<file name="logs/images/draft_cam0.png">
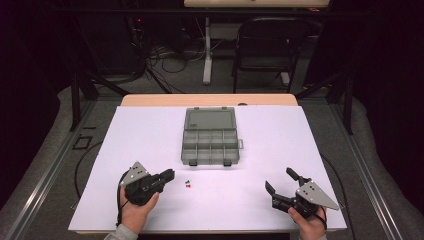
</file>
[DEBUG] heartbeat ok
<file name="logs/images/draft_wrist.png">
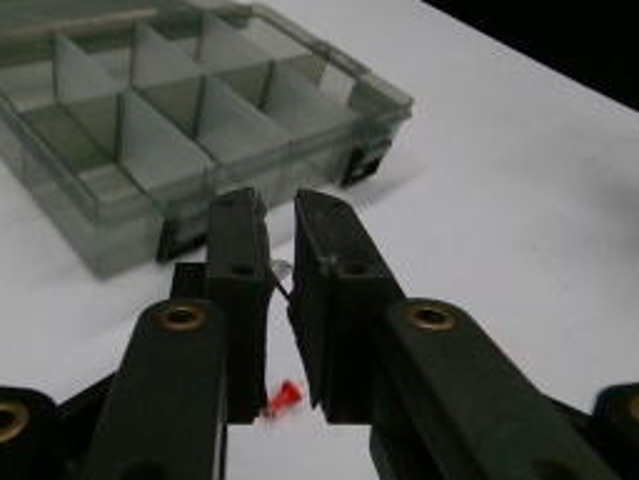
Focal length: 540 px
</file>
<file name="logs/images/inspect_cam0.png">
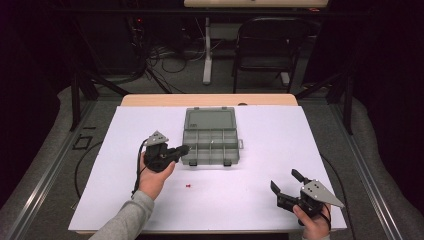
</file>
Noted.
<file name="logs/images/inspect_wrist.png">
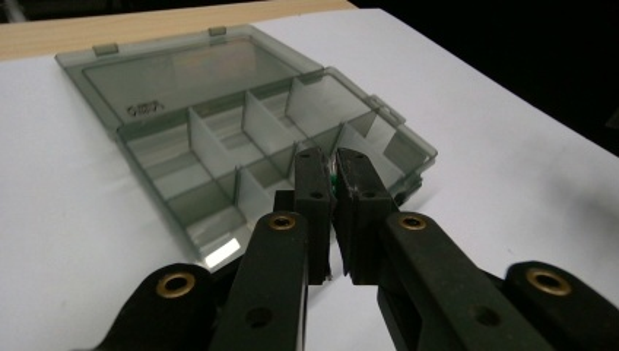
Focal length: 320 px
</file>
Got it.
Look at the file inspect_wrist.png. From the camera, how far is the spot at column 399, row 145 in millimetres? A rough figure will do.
~277 mm
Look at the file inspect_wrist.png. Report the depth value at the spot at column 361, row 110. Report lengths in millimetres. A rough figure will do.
~292 mm
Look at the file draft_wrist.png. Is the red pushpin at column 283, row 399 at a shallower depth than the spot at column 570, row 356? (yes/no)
Yes
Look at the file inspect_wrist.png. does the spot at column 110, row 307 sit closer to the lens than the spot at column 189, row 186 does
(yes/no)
Yes
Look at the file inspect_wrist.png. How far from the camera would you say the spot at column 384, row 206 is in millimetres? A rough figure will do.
~77 mm
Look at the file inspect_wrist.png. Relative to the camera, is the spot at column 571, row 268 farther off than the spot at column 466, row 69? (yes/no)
No
